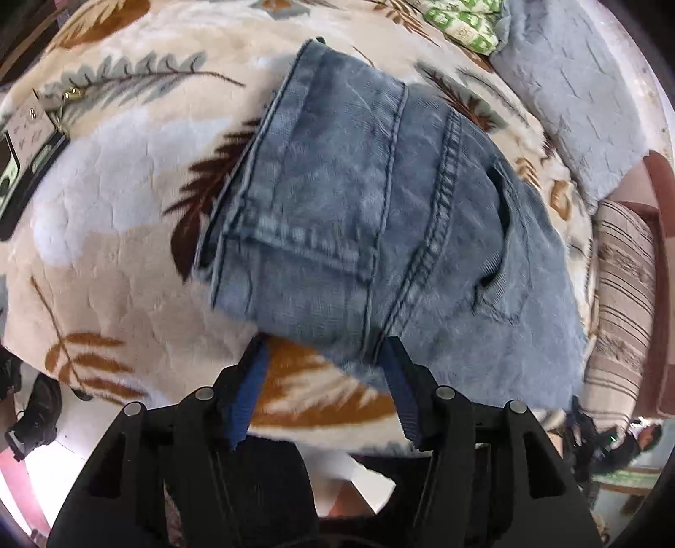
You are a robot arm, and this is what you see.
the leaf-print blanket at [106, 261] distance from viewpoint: 95 mm
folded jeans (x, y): [380, 211]
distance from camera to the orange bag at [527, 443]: not in this picture
